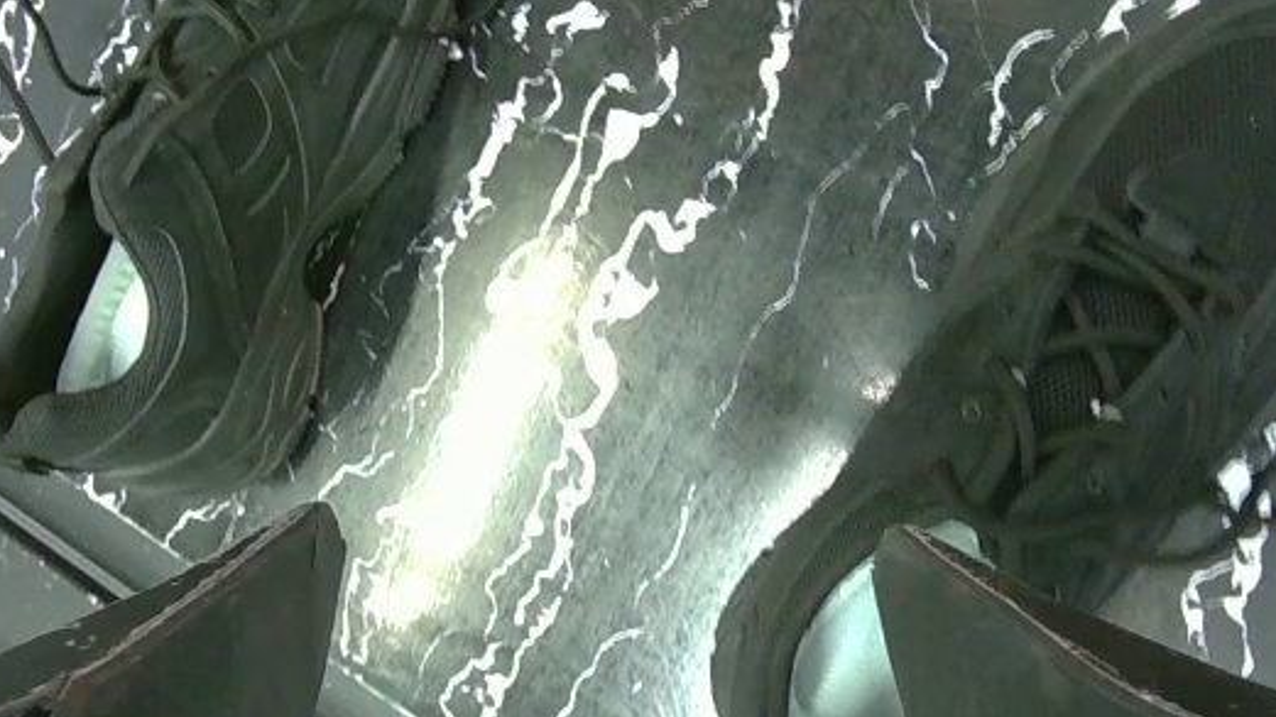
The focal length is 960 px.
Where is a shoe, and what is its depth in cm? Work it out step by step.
Location: (1142, 282)
Edge pixels: (926, 340), (1188, 507)
Size in pixels = √((1188 − 926)² + (507 − 340)²) = 311 px
Physical size ≈ 8.1 cm
Depth = focal length × physical size / size in pixels = 960 × 8.1 / 311 = 25.0 cm
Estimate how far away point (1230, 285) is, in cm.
23.9
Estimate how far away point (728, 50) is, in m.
0.350
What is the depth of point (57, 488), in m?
0.465
